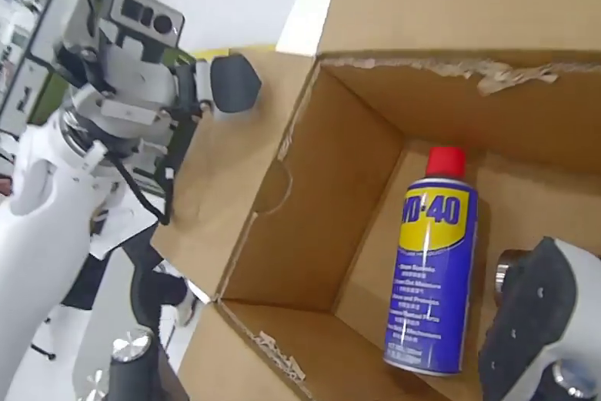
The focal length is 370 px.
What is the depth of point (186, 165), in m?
0.36
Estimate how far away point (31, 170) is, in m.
0.33
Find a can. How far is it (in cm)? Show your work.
Location: (436, 246)
Edges: (421, 373), (446, 147)
Apparent size = √((446 − 421)² + (373 − 147)²) = 227 px
Actual size ≈ 19.0 cm
Distance from the camera = focal length × actual size / apparent size = 370 × 19.0 / 227 = 31.0 cm
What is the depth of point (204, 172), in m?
0.35
